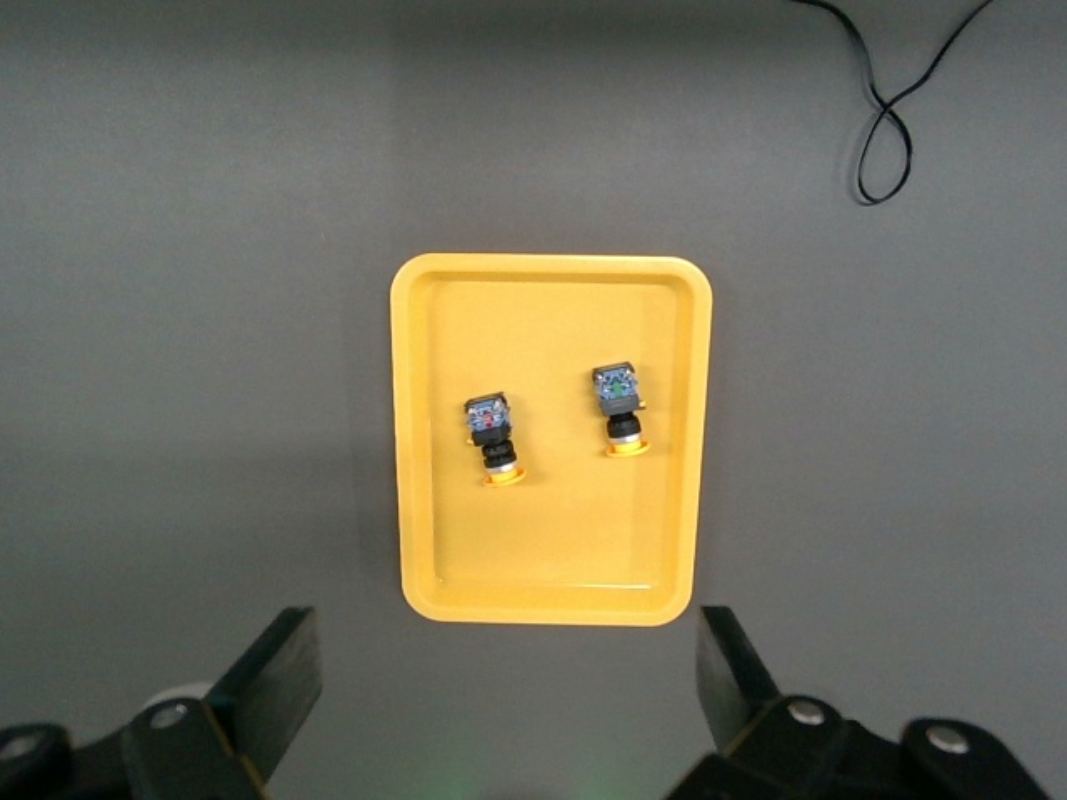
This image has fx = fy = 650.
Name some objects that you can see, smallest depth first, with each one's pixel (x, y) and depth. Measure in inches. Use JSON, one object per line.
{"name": "small black electronic component", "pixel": [616, 385], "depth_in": 21.5}
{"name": "small black electronic component", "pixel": [489, 422], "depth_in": 21.7}
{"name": "yellow plastic tray", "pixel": [587, 537], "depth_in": 23.8}

